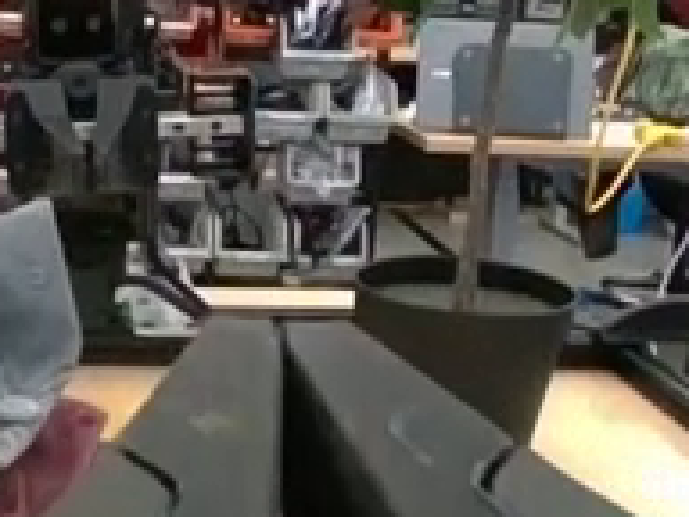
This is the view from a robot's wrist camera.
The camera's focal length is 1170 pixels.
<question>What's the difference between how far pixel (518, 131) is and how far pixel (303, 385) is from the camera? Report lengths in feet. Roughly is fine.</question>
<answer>8 ft</answer>
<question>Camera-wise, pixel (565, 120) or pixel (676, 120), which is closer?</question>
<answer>Pixel (565, 120)</answer>
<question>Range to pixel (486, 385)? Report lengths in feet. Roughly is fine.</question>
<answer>2 ft</answer>
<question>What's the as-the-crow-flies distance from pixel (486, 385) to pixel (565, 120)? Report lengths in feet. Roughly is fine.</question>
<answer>6 ft</answer>
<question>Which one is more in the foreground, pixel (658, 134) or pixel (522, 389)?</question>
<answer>Pixel (522, 389)</answer>
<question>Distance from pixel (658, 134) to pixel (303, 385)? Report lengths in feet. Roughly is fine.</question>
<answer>9 ft</answer>
